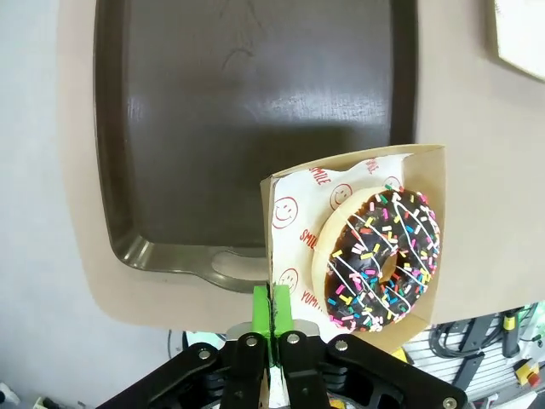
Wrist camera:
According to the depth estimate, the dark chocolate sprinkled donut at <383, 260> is 16.2 cm from the camera.
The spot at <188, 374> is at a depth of 8.2 cm.
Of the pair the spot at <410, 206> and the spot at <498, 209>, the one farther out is the spot at <498, 209>.
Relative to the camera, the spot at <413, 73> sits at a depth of 23.2 cm.
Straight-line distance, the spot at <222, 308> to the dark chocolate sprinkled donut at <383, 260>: 22.5 cm.
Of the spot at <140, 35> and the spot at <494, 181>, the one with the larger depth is the spot at <494, 181>.
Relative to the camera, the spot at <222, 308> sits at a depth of 33.4 cm.
